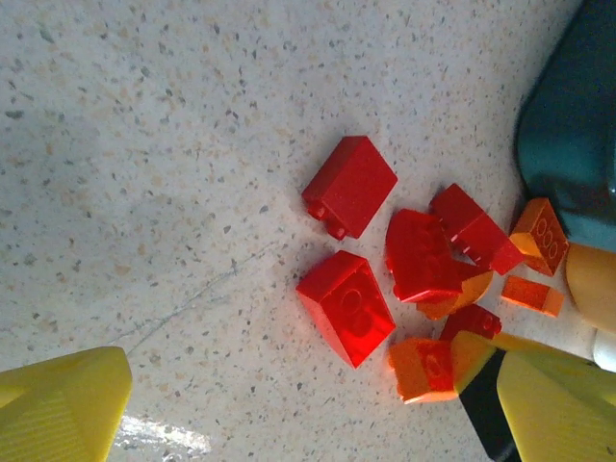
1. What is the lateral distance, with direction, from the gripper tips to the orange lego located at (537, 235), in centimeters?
16.1 cm to the right
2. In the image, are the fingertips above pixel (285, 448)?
yes
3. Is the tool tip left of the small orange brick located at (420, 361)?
yes
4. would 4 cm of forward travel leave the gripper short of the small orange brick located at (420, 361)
yes
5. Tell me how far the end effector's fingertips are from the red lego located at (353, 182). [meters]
0.099 m
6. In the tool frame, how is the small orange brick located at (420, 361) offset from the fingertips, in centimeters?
6.0 cm to the right, 8.8 cm down, 8.7 cm forward
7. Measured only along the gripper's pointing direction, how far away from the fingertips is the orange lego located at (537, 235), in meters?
0.172 m
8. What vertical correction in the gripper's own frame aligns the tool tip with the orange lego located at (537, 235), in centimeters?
5.2 cm down
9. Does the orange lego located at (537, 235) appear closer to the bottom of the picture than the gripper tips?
no
